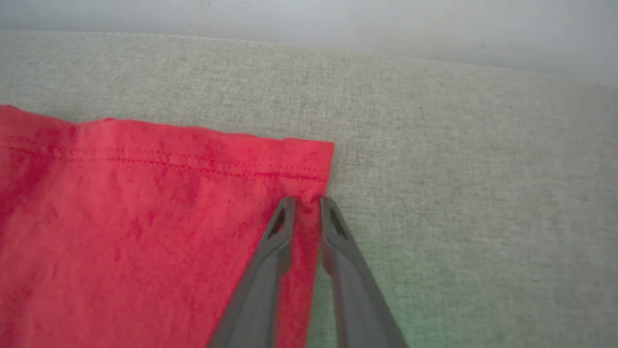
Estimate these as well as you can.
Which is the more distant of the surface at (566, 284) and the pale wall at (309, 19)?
the pale wall at (309, 19)
